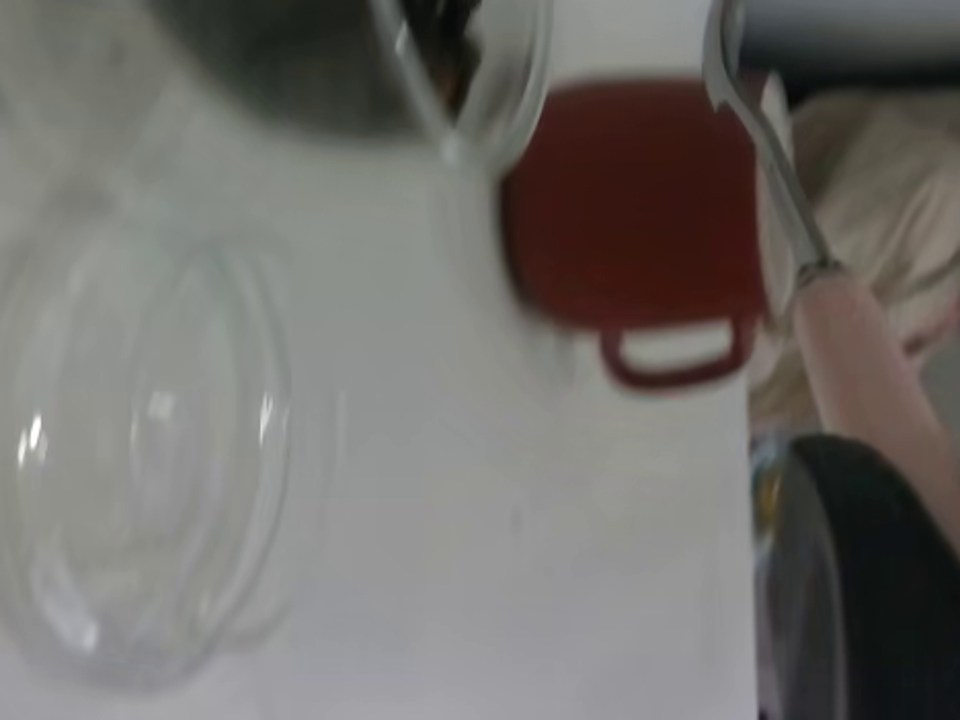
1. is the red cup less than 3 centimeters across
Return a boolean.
False
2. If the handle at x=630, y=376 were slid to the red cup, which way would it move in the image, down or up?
Up.
